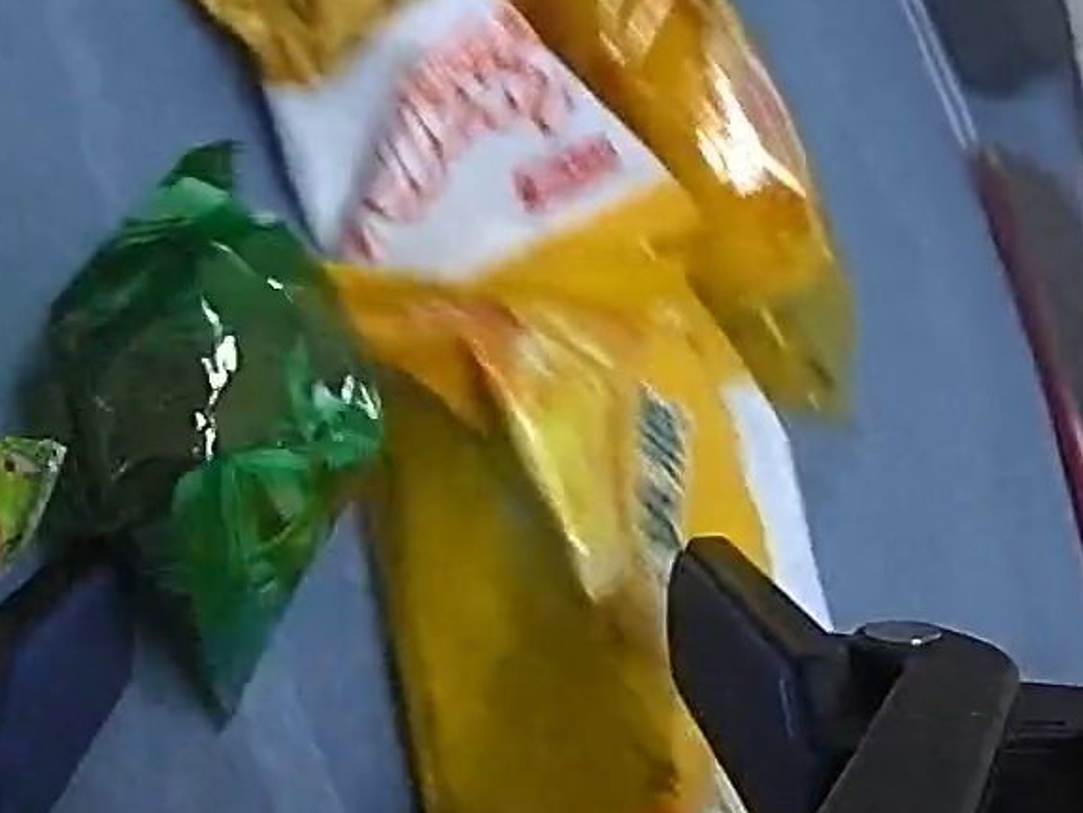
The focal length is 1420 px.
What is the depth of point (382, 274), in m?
0.20
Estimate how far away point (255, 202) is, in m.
0.21
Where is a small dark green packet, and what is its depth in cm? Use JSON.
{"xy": [214, 402], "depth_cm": 15.4}
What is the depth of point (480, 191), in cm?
21.1
